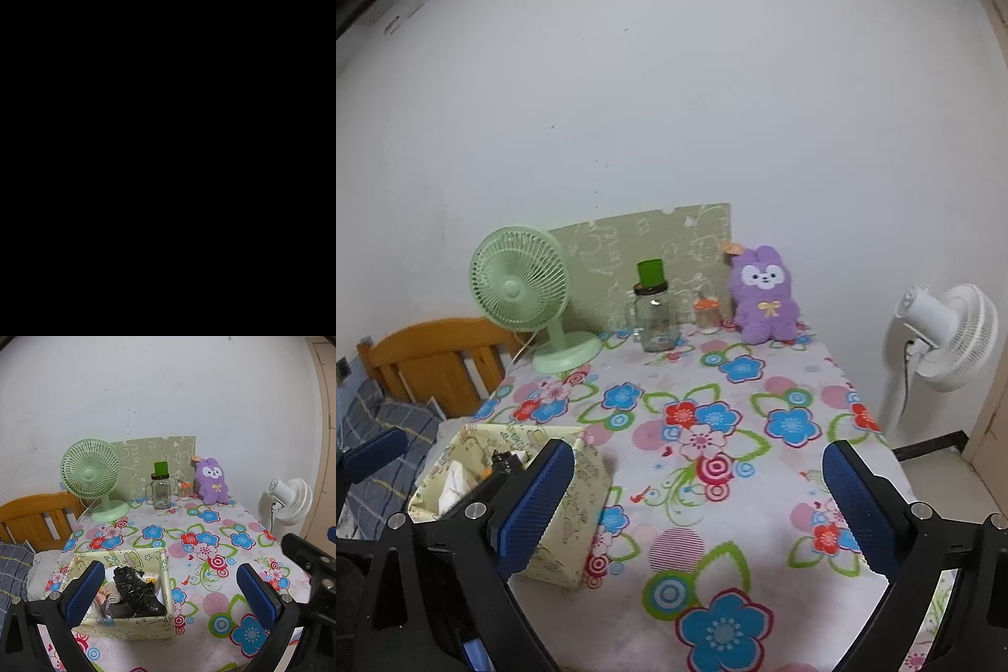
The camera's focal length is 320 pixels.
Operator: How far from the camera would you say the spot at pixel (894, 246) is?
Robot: 65.1 cm
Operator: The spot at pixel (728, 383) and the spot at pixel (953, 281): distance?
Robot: 79.0 cm
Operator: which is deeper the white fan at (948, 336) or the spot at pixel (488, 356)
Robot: the spot at pixel (488, 356)
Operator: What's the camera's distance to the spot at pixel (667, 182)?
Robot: 64.7 cm
